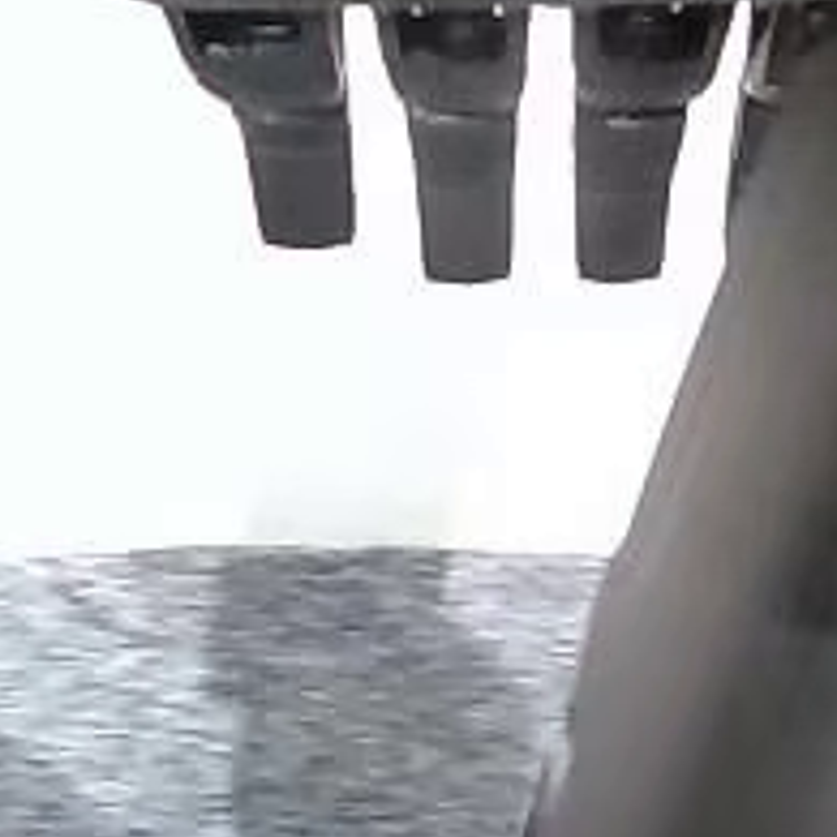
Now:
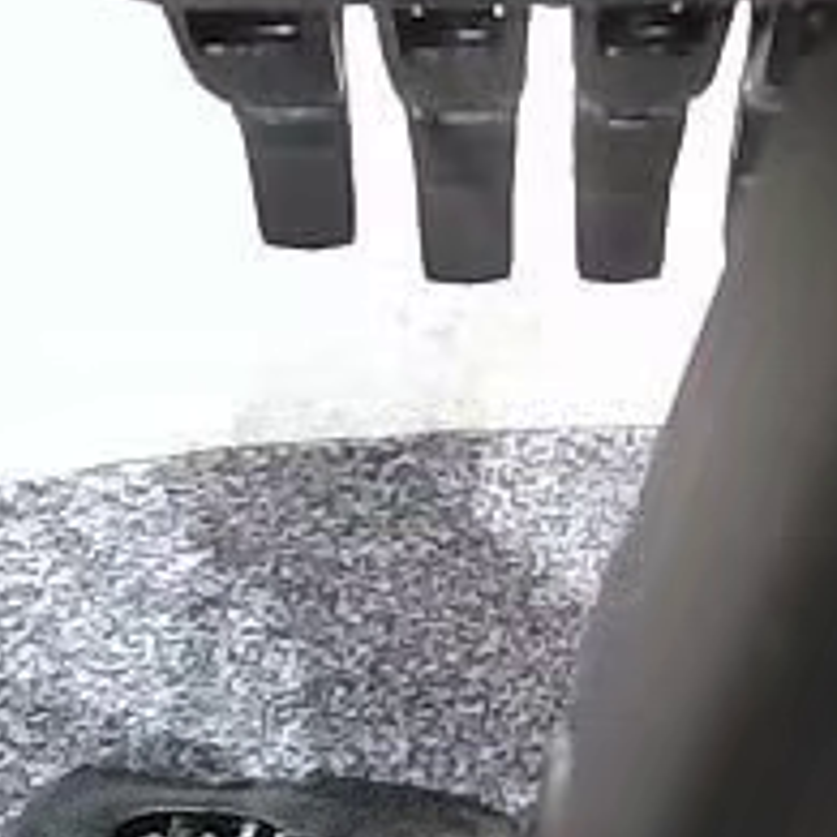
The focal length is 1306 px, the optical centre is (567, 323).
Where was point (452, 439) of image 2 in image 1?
[398, 556]
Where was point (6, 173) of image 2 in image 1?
out of view
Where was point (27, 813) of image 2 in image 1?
out of view
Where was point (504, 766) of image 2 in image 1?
out of view
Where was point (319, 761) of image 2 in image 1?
out of view
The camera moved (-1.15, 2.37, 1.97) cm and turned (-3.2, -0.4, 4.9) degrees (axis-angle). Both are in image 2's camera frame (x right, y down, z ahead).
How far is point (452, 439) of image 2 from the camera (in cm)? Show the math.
Same point in image 1: (398, 556)
Lens distortion: small
Corrected for the turn = (398, 556) rotated by (3.2, 0.4, -4.9) degrees = (426, 494)
Disparity in y = 494 − 439 = 55 px
Pixels from centre = 494 − 323 = 171 px
Depth = (focal length × move down − pixels from centre × move ahead) ÷ disparity = (1306 × 2.37 − 171 × 1.97) ÷ 55 = (3095.22 − 336.87) ÷ 55 = 2758.35 ÷ 55 = 50.2 cm
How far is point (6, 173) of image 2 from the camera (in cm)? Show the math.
Same point in image 1: out of view, so can't triangulate
Estimated depth ≈ 49.7 cm
